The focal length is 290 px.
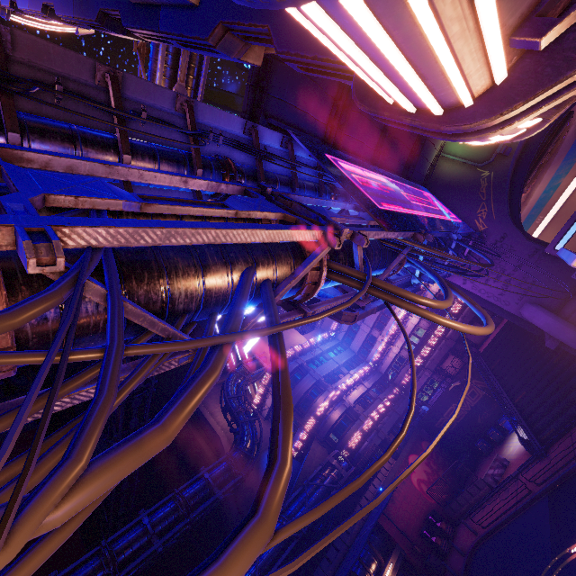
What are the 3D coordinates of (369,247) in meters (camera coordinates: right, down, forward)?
(2.22, -1.09, 7.86)

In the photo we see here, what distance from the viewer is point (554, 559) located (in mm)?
13156

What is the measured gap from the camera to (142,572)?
3162 centimetres

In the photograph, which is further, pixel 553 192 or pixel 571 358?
pixel 553 192

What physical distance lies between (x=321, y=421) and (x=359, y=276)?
3140 centimetres

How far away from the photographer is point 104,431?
36281 mm

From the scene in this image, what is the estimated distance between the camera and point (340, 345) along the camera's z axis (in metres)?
44.9

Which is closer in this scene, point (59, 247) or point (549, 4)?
point (549, 4)

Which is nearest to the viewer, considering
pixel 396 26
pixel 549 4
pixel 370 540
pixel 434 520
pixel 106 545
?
pixel 396 26

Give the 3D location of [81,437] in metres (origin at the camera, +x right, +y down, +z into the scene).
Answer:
(-1.05, 0.76, 1.46)

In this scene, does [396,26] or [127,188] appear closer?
[396,26]

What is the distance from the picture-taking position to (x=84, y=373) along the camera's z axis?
9.16ft

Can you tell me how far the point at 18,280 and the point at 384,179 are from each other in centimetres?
1233

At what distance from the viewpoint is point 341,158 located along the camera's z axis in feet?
32.6

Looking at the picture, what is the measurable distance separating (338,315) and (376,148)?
31.5 ft

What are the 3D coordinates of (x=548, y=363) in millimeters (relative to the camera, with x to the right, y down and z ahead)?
(19705, 5684, 21781)

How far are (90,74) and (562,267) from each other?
24601 millimetres

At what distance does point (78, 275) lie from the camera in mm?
2057

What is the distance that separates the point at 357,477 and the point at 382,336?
4015cm

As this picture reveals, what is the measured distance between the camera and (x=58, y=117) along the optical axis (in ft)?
16.9

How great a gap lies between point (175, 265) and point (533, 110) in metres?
3.49

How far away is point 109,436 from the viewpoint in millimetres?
26375

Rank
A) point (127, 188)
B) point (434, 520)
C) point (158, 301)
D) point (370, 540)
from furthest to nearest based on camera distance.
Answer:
point (434, 520) > point (370, 540) > point (127, 188) > point (158, 301)
